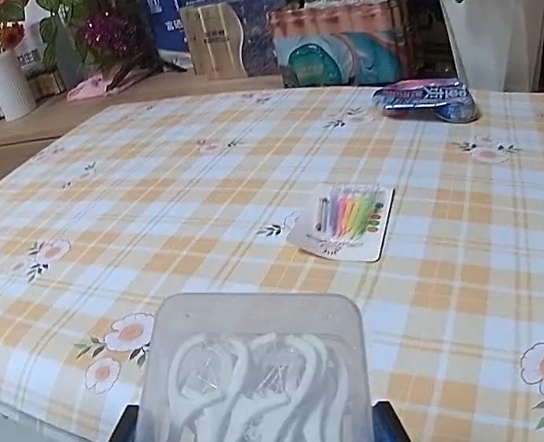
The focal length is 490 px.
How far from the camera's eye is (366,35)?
666 millimetres

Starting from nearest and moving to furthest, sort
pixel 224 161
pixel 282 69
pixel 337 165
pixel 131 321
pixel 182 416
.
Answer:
pixel 182 416, pixel 131 321, pixel 337 165, pixel 224 161, pixel 282 69

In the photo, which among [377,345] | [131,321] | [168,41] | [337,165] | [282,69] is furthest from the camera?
[168,41]

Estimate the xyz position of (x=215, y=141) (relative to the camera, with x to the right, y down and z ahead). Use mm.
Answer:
(-69, -99, 595)

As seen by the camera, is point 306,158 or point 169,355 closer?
point 169,355

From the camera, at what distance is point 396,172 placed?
44.7 centimetres

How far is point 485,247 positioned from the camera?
0.332m

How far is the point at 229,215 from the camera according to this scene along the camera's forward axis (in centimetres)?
43.1

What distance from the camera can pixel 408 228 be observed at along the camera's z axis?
0.366m

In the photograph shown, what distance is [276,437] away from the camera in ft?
0.332

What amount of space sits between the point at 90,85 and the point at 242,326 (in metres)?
1.220

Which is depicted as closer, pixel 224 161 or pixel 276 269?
pixel 276 269

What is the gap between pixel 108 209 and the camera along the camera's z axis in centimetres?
48.9

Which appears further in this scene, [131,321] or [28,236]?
[28,236]

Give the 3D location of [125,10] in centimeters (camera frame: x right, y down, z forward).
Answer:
(-35.3, -53.2, 109.4)

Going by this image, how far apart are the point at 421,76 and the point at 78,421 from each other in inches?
28.72

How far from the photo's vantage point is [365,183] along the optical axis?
0.439 meters

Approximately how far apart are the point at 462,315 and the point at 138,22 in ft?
3.596

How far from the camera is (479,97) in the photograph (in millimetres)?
597

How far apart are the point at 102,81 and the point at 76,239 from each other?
0.889 meters

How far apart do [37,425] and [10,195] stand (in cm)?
40.6

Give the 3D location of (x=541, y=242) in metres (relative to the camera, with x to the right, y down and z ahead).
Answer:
(0.201, 0.010, 0.326)

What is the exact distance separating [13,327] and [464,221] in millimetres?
368
